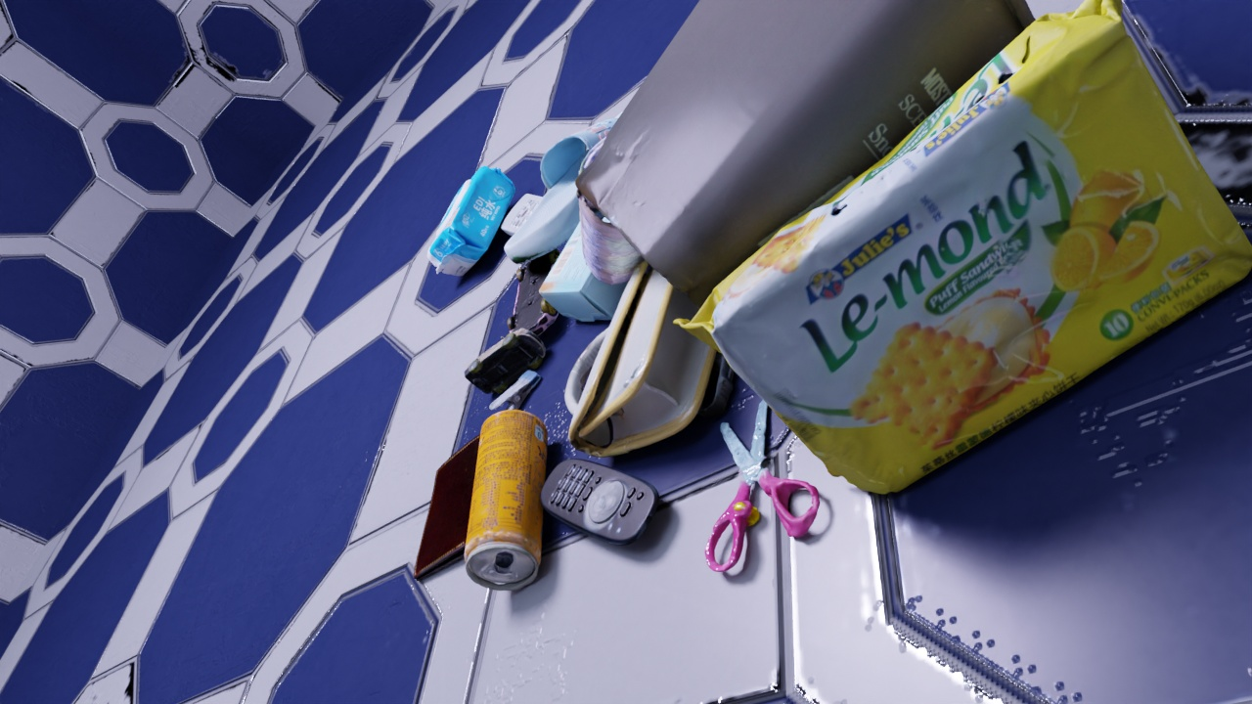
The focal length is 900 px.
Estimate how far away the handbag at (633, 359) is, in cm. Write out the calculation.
Opposite edges: (658, 273), (592, 456)
Real size parallel to the image plane ≈ 15.5 cm
Size in the image = √((658 - 592)² + (456 - 273)²) = 195 px
Depth = focal length × real size / size in the image = 900 × 15.5 / 195 = 71.5 cm
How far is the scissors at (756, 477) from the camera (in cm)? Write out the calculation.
Opposite edges: (726, 422), (726, 572)
Real size parallel to the image plane ≈ 9.5 cm
Size in the image = 572 - 422 = 150 px
Depth = focal length × real size / size in the image = 900 × 9.5 / 150 = 57.0 cm
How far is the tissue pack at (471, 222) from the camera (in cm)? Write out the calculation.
Opposite edges: (500, 169), (443, 273)
Real size parallel to the image plane ≈ 15.4 cm
Size in the image = √((500 - 443)² + (273 - 169)²) = 119 px
Depth = focal length × real size / size in the image = 900 × 15.4 / 119 = 116.5 cm
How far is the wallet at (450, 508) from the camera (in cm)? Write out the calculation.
Opposite edges: (477, 437), (418, 579)
Real size parallel to the image plane ≈ 14.0 cm
Size in the image = √((477 - 418)² + (579 - 437)²) = 154 px
Depth = focal length × real size / size in the image = 900 × 14.0 / 154 = 81.8 cm
